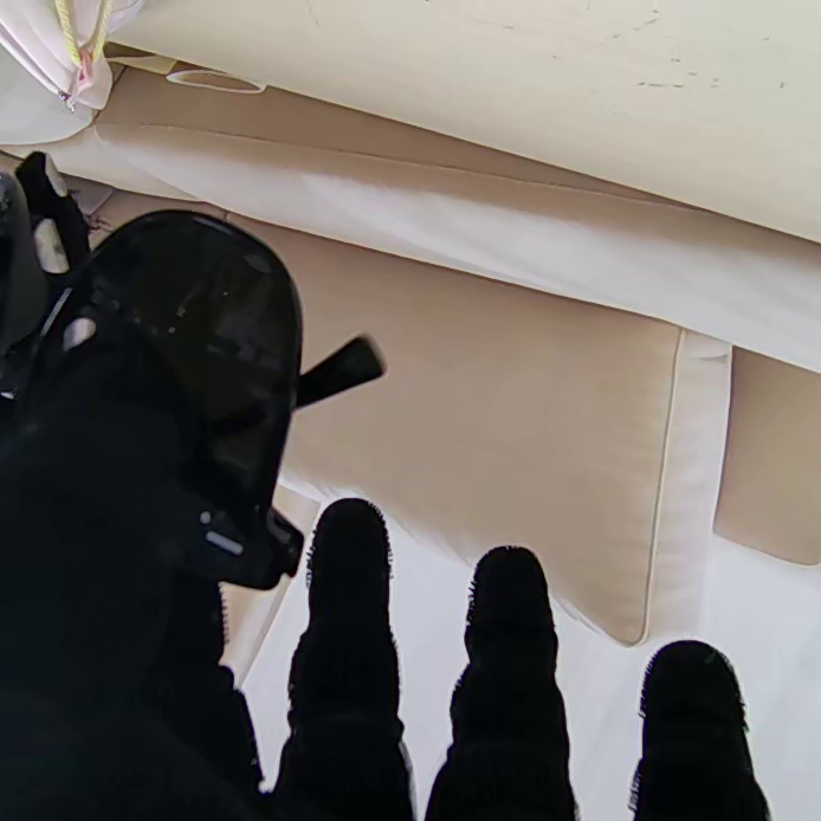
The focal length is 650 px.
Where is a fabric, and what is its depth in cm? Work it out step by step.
Location: (528, 439)
Endpoints: (434, 541), (497, 283)
Size in the image = √((497 − 434)² + (541 − 283)²) = 266 px
Actual size ≈ 20.3 cm
Depth = focal length × actual size ÷ size in the image = 650 × 20.3 ÷ 266 = 49.6 cm
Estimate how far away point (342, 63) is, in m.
0.453
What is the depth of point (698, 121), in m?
0.326
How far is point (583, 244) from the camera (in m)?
0.449
